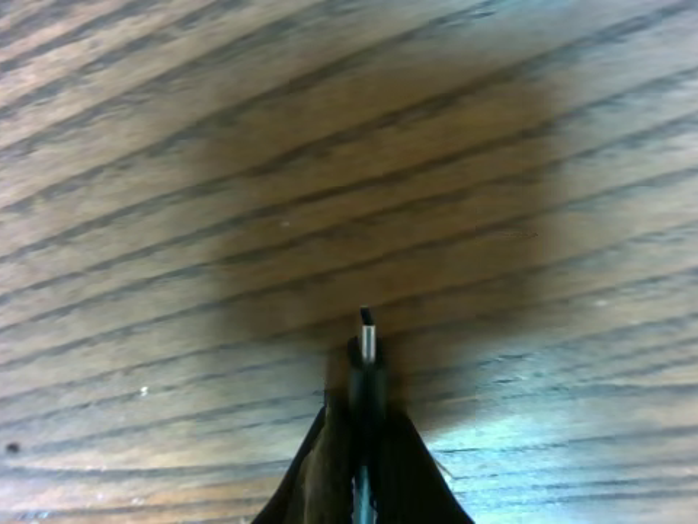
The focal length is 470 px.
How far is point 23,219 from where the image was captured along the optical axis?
96mm

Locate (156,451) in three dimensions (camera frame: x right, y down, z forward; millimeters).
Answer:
(-44, 43, 111)

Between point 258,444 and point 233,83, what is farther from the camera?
point 258,444

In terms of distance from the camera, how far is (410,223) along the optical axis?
84 mm

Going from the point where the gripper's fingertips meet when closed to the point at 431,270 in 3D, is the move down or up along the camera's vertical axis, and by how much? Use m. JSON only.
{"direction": "up", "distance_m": 0.033}

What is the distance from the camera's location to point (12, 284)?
3.98 inches

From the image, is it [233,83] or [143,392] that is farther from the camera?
[143,392]

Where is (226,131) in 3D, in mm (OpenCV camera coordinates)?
(-21, -23, 84)

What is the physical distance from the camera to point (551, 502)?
99 mm

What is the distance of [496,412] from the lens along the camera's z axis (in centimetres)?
9.4

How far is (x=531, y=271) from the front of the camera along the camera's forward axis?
8.4cm

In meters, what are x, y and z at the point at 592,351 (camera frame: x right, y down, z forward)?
(0.046, 0.017, 0.087)

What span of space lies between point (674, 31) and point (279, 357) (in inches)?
3.49

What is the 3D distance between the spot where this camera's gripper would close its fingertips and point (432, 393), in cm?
1.4

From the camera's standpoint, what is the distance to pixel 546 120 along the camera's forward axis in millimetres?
75

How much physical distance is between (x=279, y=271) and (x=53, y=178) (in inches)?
1.82

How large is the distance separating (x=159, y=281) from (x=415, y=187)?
0.176ft

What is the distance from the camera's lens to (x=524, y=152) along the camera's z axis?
77 mm

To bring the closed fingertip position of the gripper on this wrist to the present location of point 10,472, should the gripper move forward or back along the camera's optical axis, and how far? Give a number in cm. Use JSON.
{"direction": "forward", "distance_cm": 2.5}

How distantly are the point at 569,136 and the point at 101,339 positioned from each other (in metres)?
0.100

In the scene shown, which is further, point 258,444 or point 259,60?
point 258,444

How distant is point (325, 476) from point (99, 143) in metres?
0.070

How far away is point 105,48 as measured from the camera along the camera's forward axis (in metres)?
0.082

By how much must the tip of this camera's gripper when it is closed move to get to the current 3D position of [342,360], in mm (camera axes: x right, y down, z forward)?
(-7, -15, 1)

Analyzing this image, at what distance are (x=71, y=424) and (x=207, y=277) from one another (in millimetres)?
53
